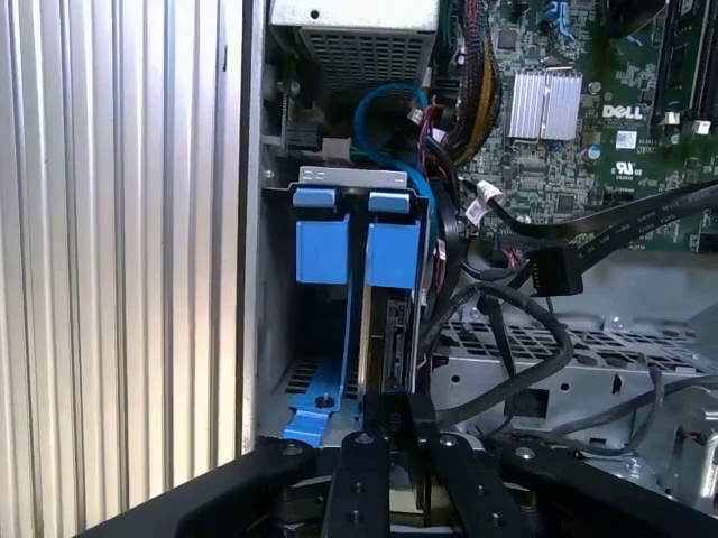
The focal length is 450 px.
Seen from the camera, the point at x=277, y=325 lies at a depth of 232 millimetres.
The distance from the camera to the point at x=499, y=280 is 312 millimetres.
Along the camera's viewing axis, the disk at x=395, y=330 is 192 millimetres out.
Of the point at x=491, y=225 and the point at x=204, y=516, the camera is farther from the point at x=491, y=225.
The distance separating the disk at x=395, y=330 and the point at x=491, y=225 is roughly 153 millimetres.
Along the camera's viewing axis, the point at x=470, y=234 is 309 millimetres out.
